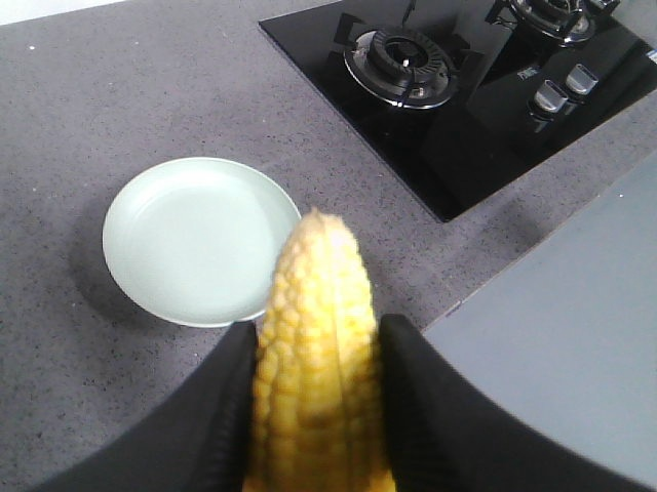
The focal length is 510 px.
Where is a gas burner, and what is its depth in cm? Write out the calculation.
Location: (397, 64)
Edge pixels: (360, 36), (446, 100)
Size in pixels = √((446 − 360)² + (100 − 36)²) = 107 px
True size ≈ 15.1 cm
Distance from the camera = focal length × true size ÷ size in pixels = 510 × 15.1 ÷ 107 = 72.0 cm
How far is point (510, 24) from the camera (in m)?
0.896
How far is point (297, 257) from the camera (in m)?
0.108
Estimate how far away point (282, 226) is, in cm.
51.8
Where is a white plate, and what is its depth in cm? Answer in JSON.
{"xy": [197, 230], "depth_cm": 49.3}
